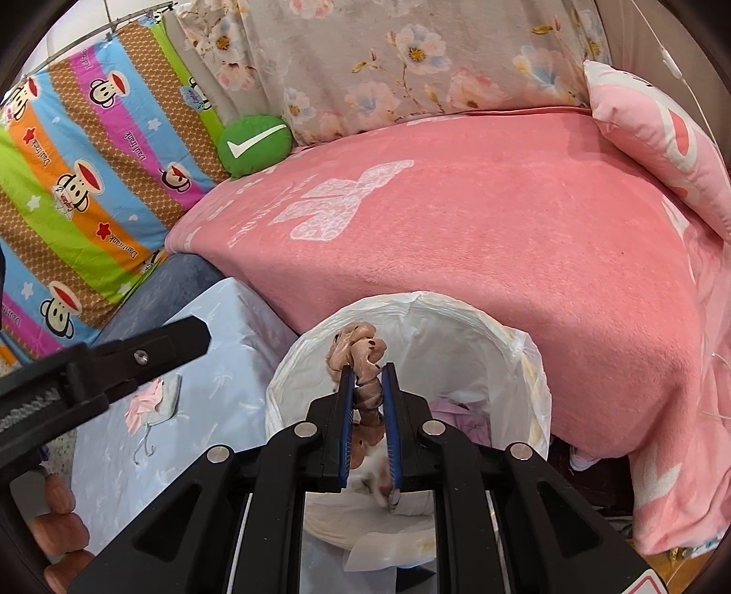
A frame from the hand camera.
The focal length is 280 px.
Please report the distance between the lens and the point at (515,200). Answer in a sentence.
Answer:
It's about 11.9 inches away.
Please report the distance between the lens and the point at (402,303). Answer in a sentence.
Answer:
It's about 11.4 inches away.
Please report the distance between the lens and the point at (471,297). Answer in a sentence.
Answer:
It's about 9.8 inches away.
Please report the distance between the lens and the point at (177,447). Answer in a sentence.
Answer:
It's about 10.6 inches away.
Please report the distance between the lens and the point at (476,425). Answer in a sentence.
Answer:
It's about 13.2 inches away.
